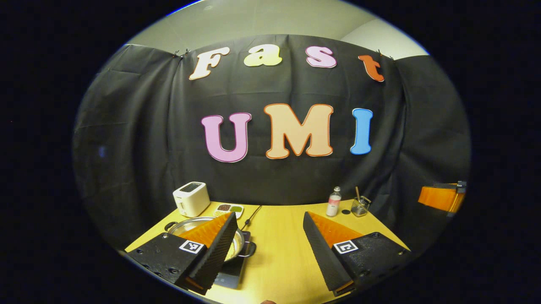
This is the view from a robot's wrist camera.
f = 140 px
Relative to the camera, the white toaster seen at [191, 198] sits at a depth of 555 mm.
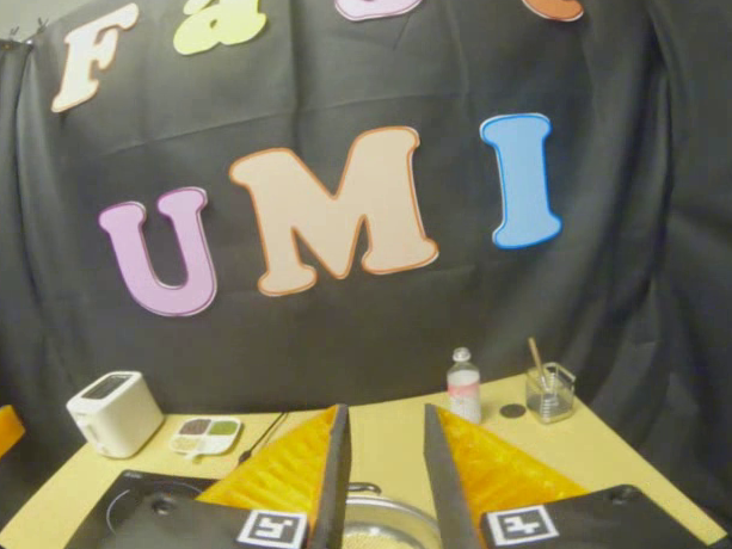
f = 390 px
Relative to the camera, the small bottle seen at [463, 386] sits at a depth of 653 mm.
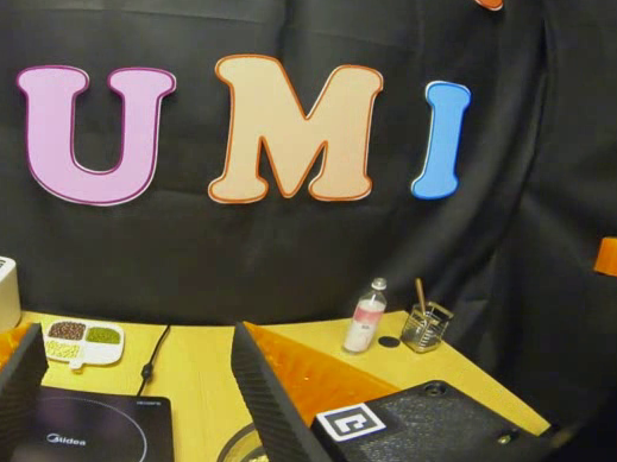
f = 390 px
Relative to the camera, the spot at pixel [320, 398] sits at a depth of 106 mm.
